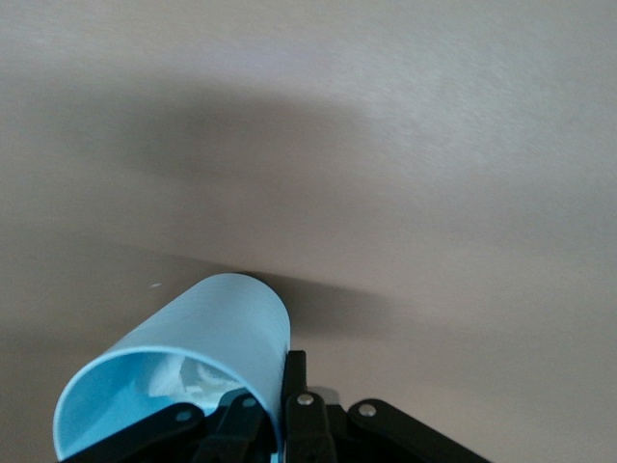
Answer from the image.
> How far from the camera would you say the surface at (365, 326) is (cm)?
19.6 centimeters
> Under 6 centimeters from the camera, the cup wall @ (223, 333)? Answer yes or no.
No
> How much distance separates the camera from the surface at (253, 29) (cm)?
15.5 centimeters
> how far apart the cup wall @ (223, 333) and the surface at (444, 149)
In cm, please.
12.2 centimeters
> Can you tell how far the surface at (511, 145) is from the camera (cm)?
16.6 centimeters
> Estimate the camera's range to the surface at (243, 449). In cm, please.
8.8 centimeters
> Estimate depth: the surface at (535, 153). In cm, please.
16.7 centimeters
